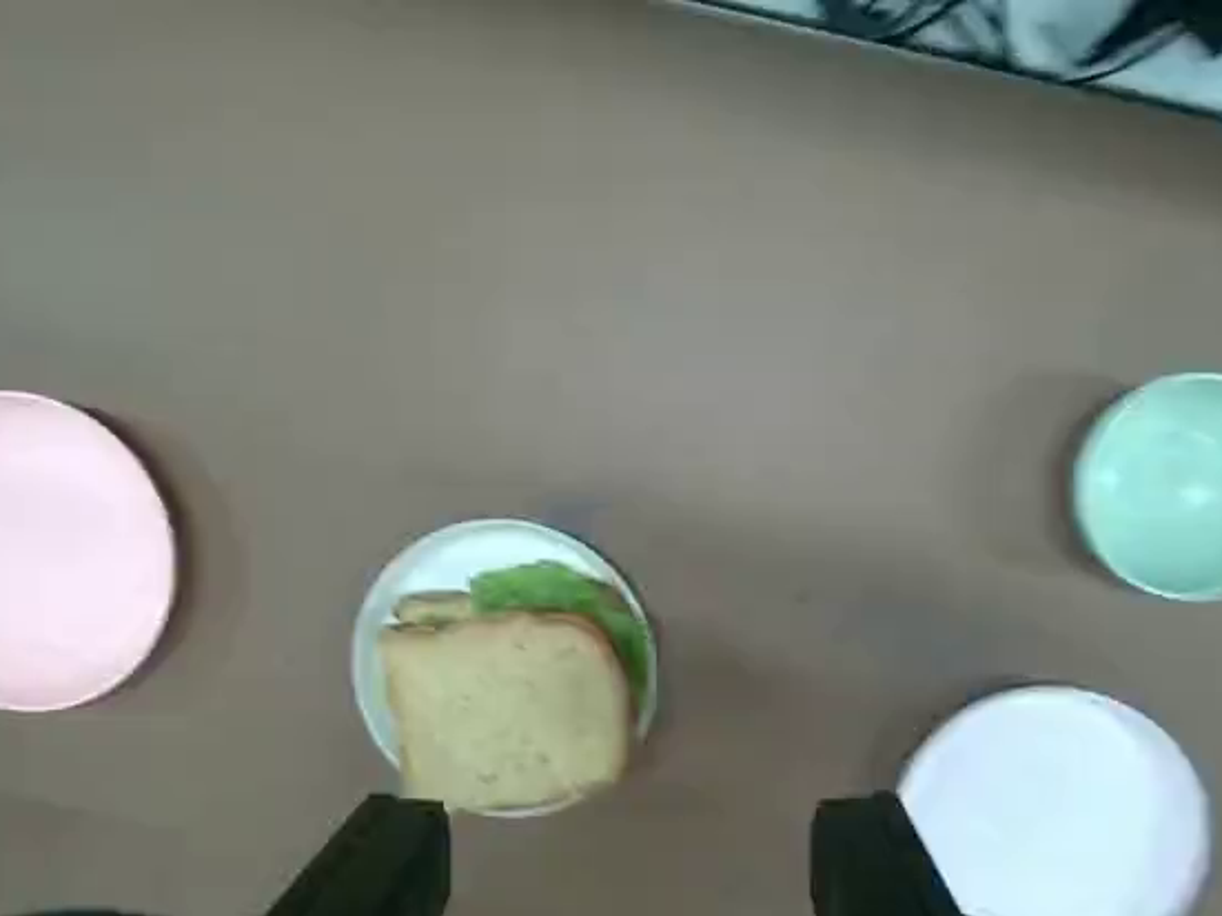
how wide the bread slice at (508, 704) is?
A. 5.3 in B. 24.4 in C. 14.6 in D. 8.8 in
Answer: A.
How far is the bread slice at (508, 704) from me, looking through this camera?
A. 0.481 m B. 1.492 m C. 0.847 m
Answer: A.
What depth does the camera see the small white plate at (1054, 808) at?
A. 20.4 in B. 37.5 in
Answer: A.
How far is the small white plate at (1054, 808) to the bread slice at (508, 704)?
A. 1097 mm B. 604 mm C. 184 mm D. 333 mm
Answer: D.
